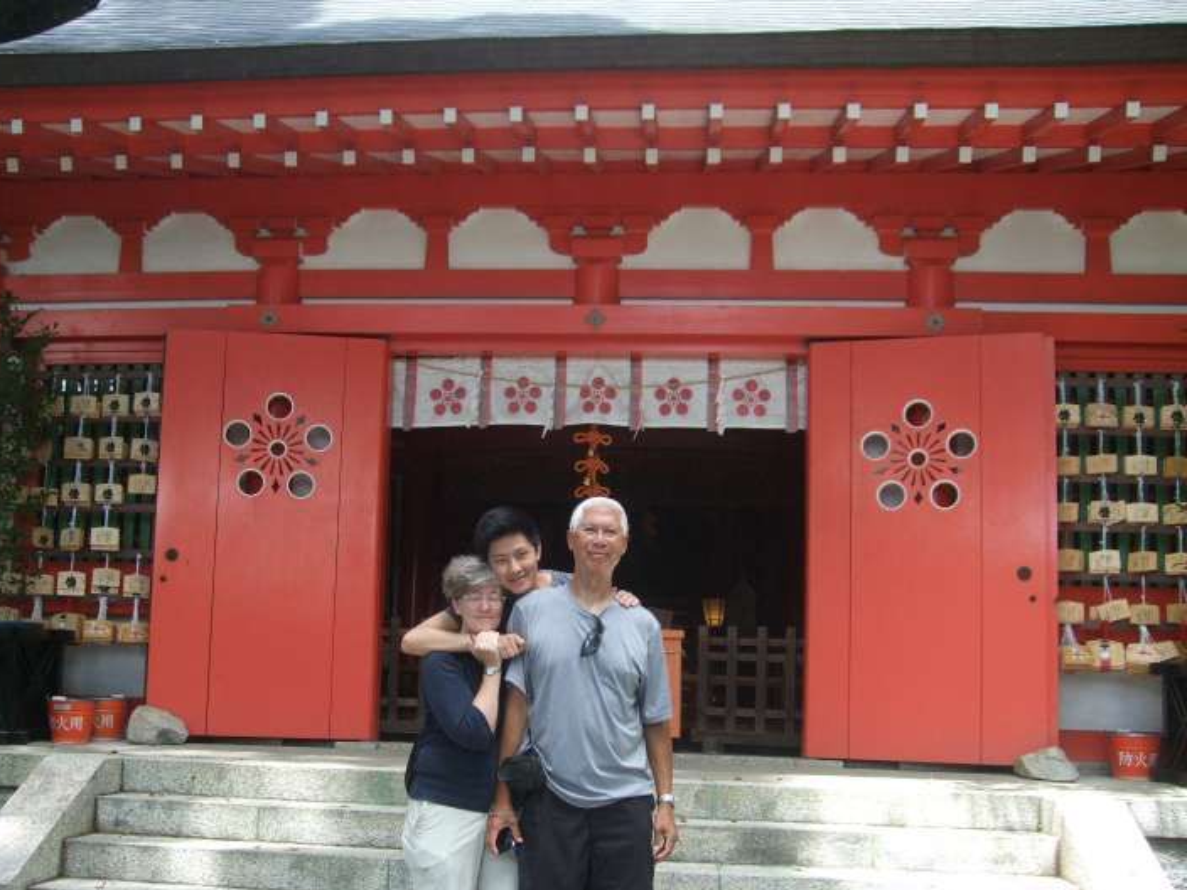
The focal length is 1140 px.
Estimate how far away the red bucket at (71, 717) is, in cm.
610.5
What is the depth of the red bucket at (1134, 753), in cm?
597.3
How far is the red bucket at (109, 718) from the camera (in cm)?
635.9
